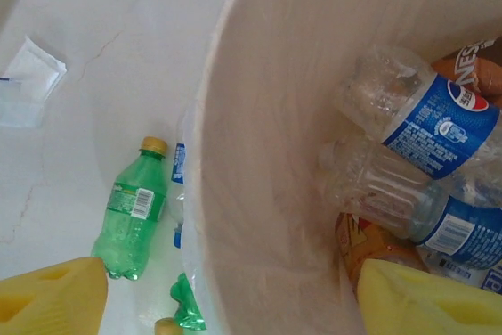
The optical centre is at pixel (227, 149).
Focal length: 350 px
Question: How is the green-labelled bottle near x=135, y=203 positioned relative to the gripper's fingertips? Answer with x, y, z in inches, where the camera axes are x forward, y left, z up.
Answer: (11.1, 4.0, -1.0)

